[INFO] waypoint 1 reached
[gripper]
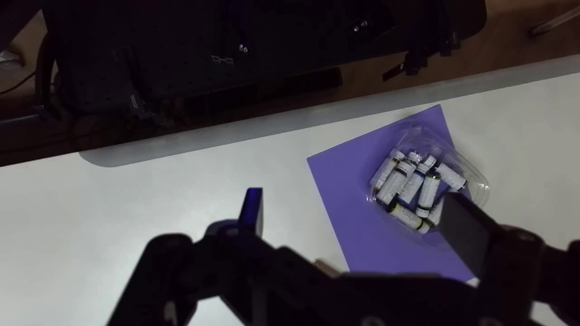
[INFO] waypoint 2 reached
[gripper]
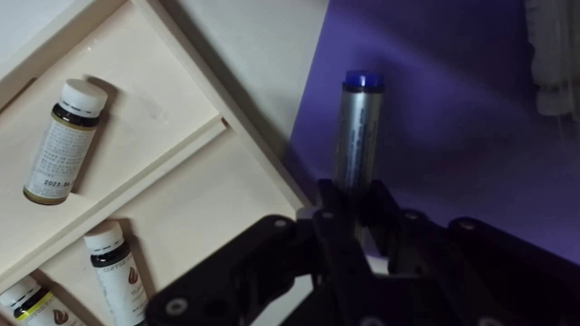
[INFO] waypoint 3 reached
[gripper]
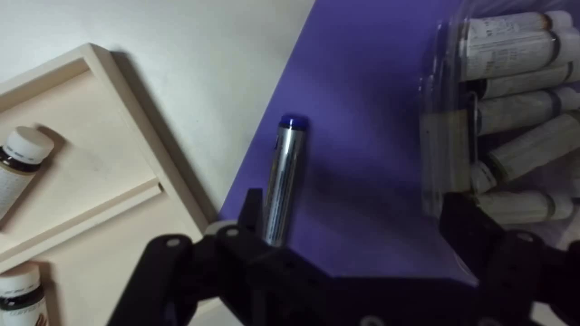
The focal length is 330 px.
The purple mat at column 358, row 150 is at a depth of 0.24 m.
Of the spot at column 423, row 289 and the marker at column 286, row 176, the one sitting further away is the marker at column 286, row 176.
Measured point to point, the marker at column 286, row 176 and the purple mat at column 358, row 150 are 0.06 m apart.
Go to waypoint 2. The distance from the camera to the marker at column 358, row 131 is 0.15 m.
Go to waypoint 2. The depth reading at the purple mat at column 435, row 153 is 0.22 m.
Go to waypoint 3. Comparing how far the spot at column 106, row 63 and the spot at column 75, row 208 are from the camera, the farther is the spot at column 75, row 208.
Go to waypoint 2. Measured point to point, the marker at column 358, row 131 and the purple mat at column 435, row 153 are 0.10 m apart.
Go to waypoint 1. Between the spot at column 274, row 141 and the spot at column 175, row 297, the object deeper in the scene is the spot at column 274, row 141.
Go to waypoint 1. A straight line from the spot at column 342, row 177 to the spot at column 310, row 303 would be 0.51 m long.
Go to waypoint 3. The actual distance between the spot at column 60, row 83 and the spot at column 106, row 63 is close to 0.04 m.
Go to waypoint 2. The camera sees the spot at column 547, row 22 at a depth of 0.18 m.
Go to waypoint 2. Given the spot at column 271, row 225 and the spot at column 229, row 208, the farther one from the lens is the spot at column 229, row 208.
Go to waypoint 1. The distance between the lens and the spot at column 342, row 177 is 0.58 m.
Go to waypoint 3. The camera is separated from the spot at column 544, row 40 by 0.19 m.
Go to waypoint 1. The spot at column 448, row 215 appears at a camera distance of 0.15 m.
